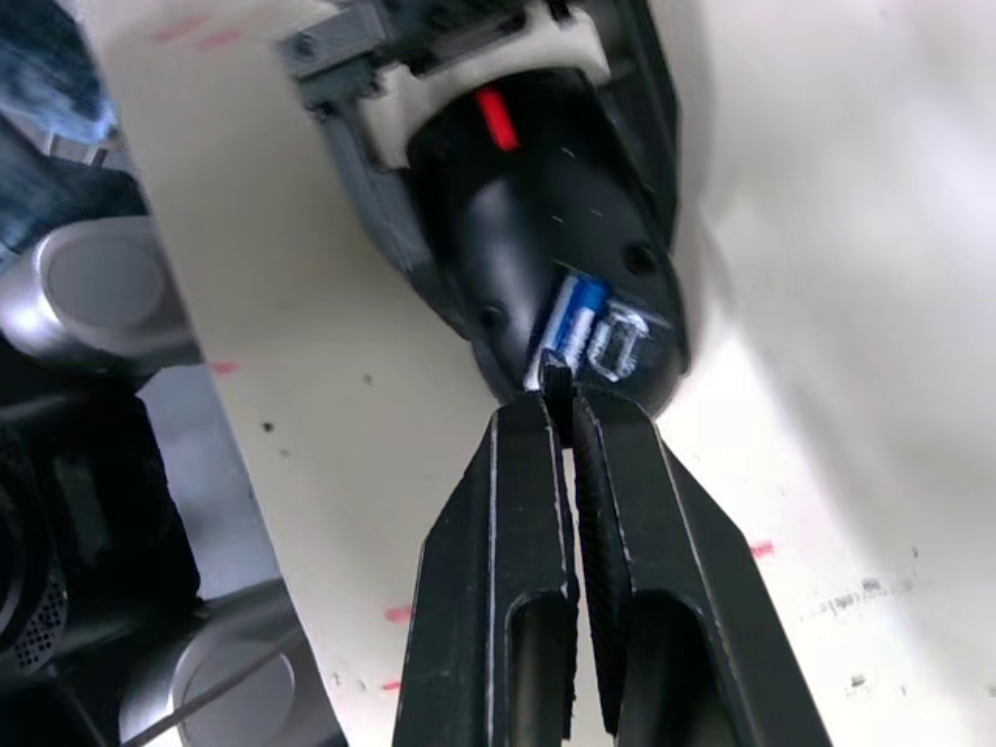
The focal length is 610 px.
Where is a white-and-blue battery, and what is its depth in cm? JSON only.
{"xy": [582, 296], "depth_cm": 14.8}
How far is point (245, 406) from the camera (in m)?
0.194
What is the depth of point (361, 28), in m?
0.128
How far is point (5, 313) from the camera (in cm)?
33.8
